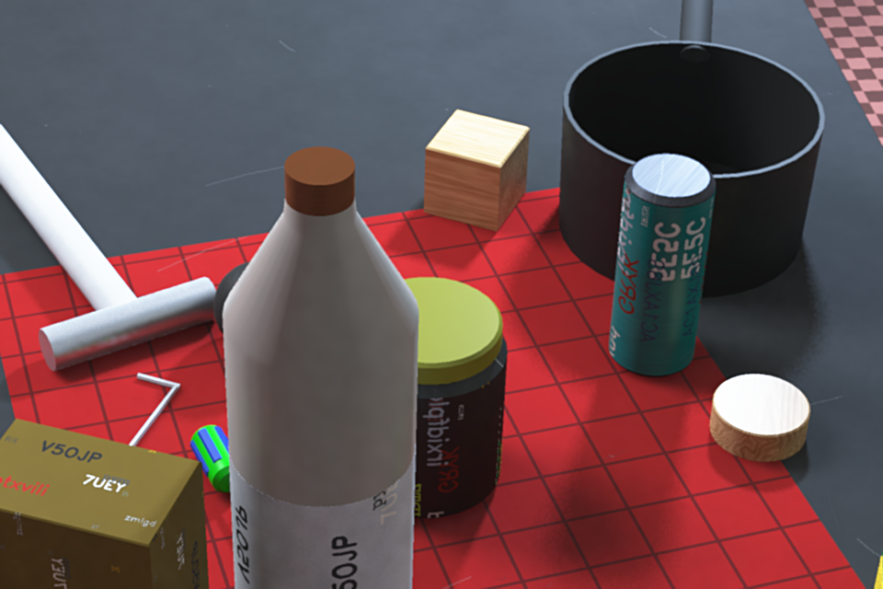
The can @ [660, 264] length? 0.5 feet
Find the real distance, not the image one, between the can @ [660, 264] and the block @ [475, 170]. 0.6 feet
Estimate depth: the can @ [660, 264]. 3.9 feet
